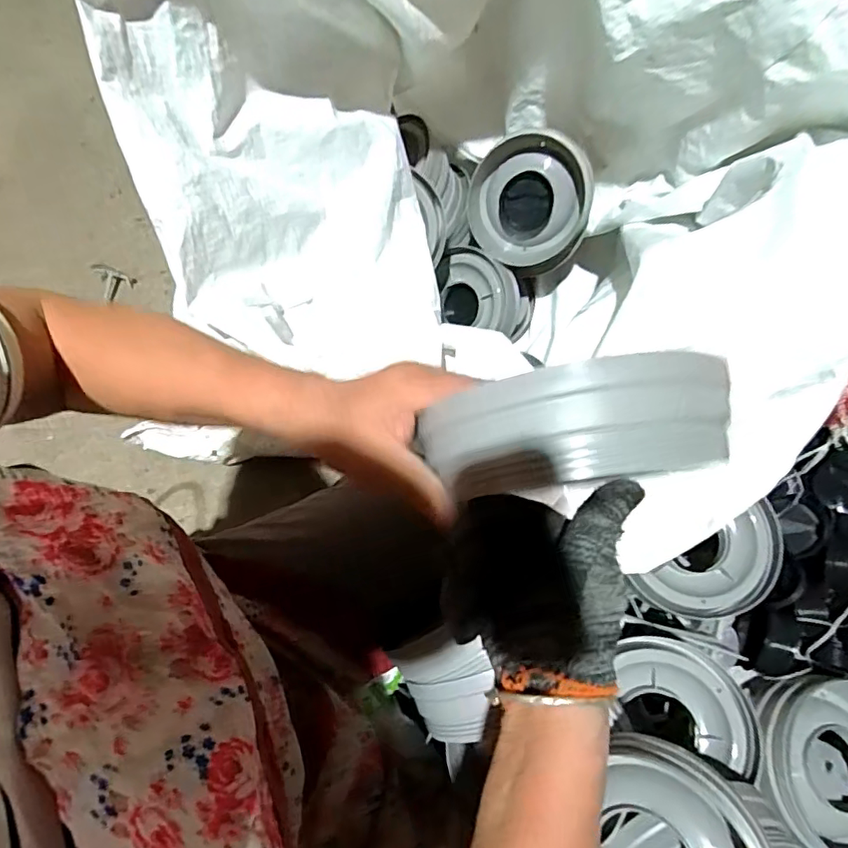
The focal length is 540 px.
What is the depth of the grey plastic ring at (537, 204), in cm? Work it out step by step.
Endpoints: (530, 131), (530, 277)
Real size: about 19.9 cm
Size in pixels = 277 - 131 = 146 px
Depth = focal length * real size / size in pixels = 540 * 19.9 / 146 = 73.6 cm
